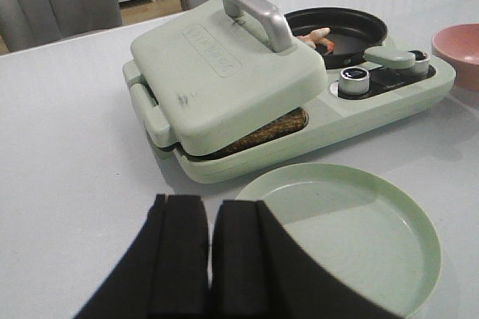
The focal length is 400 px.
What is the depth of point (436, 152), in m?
0.462
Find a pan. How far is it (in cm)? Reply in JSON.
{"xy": [357, 30], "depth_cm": 60.6}
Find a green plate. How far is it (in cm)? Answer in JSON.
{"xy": [353, 220], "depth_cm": 39.0}
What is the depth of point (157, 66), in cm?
48.5
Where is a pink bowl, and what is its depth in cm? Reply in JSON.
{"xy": [456, 43], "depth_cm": 57.6}
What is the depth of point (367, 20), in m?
0.594
